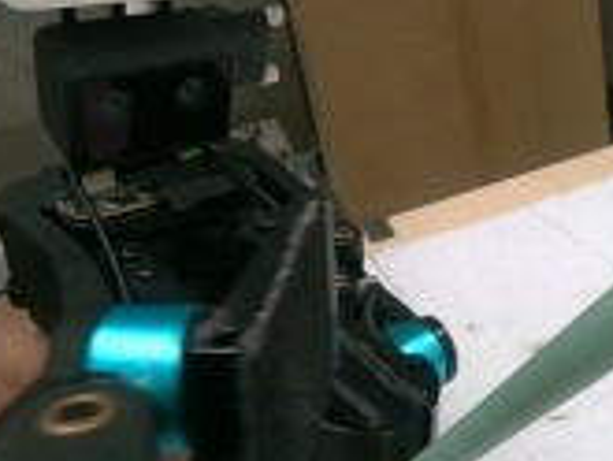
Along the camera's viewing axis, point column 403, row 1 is 5.9 ft out.
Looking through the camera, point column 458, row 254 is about 1.8 ft away.
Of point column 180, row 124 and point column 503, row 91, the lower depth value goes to point column 180, row 124.
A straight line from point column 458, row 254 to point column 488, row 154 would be 4.8 ft long.
